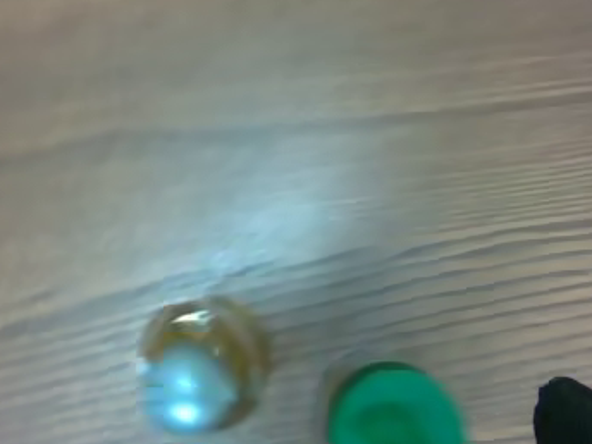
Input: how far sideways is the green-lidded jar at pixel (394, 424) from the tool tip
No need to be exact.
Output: 6 cm to the right.
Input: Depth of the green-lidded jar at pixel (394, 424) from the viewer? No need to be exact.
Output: About 27 cm.
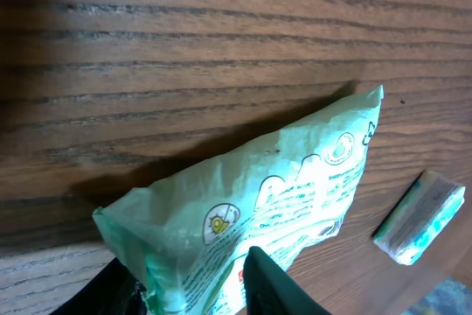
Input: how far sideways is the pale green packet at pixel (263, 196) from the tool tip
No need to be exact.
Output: 2 cm to the right.
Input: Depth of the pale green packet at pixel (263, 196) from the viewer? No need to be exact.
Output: About 9 cm.
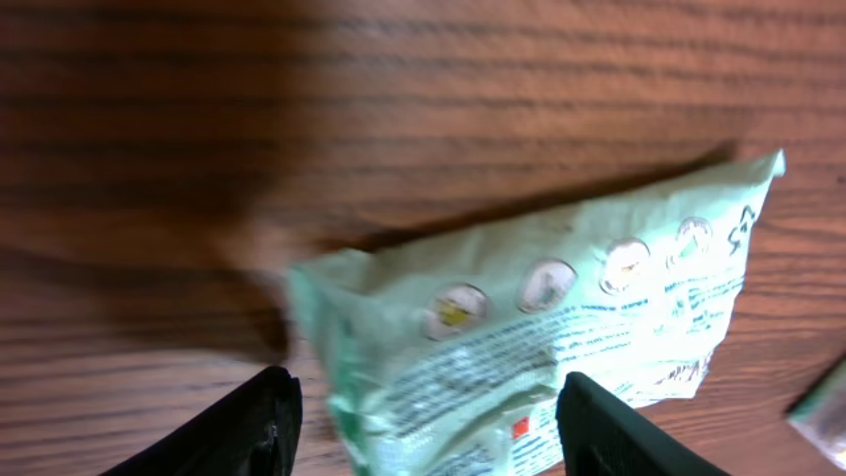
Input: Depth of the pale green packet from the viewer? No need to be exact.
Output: About 8 cm.
